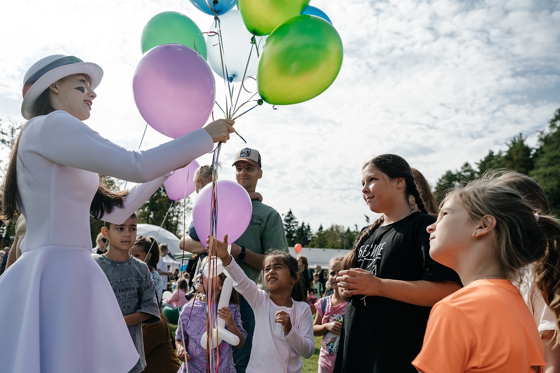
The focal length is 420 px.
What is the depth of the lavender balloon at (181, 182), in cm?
331.2
